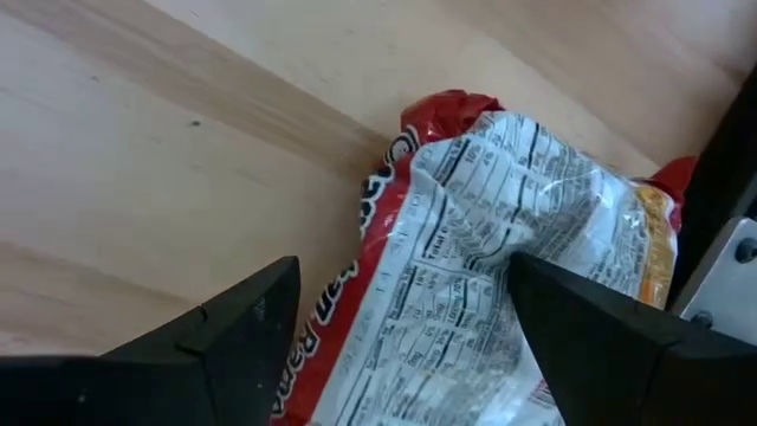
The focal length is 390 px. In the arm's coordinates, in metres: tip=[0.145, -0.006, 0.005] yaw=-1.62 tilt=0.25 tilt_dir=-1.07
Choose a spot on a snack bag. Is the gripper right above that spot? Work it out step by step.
Snack bag: at (411, 355)
Spot straight below the gripper: (413, 275)
Offset right in the image ≈ -0.003 m
Offset up in the image ≈ -0.018 m
Image right, in the arm's axes = (cos(yaw), sin(yaw)) = (cos(-1.62), sin(-1.62)) = (-0.049, -0.999)
Image up, in the arm's axes = (-sin(yaw), cos(yaw)) = (0.999, -0.049)
Move = offset right × image right + offset up × image up = -0.003 × (-0.049, -0.999) + (-0.018) × (0.999, -0.049) = (-0.018, 0.004) m
New position = tip + move = (0.145, -0.006) + (-0.018, 0.004) = (0.127, -0.002) m
Distance to move = √((-0.018)² + 0.004²) = 0.018 m
Lined up (within 0.02 m)? 0.018 < 0.02, so yes
